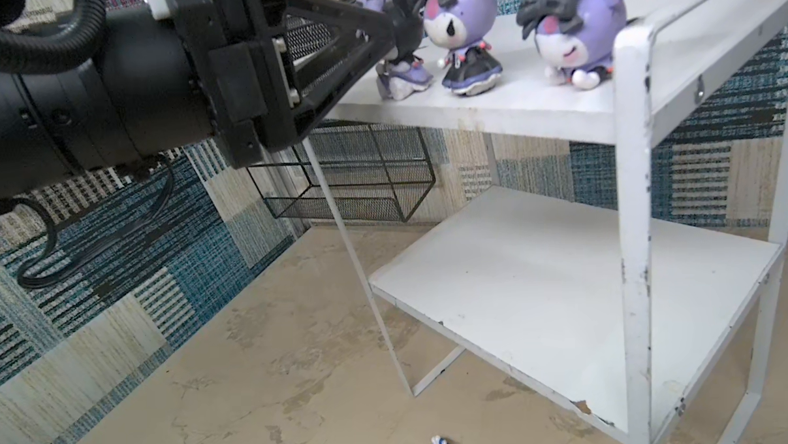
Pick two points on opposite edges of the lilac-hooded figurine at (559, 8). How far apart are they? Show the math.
True span ~ 3.9 cm
Opposite edges: (520, 6), (626, 13)
Span in the image = sqrt((626 - 520)**2 + (13 - 6)**2) = 106 px
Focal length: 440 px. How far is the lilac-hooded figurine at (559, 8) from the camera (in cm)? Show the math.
Distance from the camera = focal length * true span / span in the image = 440 * 3.9 / 106 = 16.2 cm
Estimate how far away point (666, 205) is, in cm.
66.9
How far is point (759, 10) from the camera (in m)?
0.203
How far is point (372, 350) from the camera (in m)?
0.613
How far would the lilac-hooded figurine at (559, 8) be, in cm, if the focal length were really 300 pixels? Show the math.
Distance from the camera = focal length * true span / span in the image = 300 * 3.9 / 106 = 11.0 cm
